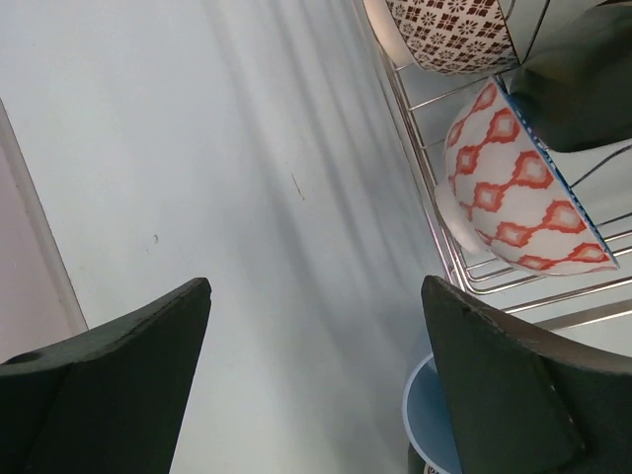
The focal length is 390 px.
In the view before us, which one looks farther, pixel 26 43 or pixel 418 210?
pixel 26 43

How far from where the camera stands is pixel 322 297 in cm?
31.6

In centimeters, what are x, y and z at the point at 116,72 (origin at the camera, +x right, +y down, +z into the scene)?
(-18.5, -14.9, 35.1)

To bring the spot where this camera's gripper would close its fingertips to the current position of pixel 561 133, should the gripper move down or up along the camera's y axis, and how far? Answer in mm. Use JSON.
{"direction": "up", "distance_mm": 58}

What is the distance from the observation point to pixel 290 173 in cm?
31.9

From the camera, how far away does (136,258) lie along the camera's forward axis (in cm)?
35.3

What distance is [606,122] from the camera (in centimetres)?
13.8

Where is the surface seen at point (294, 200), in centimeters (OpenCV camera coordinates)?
(-2.0, -2.9, 31.9)

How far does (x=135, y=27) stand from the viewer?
1.132 ft

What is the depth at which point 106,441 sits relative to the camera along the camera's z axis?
77mm

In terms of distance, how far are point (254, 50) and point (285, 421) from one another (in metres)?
0.312

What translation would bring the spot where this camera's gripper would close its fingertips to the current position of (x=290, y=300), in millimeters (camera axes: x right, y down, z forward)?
(-21, 36, 173)

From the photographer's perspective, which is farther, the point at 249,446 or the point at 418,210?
the point at 249,446

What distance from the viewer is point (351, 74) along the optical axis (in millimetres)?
305

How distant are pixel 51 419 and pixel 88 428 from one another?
0.038ft

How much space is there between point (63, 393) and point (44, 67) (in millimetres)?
419

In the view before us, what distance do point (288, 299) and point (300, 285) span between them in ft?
0.052

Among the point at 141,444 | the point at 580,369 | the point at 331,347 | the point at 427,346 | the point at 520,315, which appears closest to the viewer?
the point at 580,369

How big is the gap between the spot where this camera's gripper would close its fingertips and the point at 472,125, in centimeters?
10.6

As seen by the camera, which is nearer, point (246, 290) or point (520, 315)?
point (520, 315)

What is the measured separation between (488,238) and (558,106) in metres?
0.064

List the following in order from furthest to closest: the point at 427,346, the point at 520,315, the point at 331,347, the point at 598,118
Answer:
the point at 331,347, the point at 520,315, the point at 427,346, the point at 598,118

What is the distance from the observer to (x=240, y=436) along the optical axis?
0.337m

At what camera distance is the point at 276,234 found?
0.323m

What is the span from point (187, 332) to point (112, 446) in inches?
1.83

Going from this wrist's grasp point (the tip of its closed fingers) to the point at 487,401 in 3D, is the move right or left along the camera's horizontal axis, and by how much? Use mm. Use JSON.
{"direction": "right", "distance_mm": 43}

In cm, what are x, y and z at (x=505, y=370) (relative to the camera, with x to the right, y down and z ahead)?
(4.2, 3.0, 8.6)
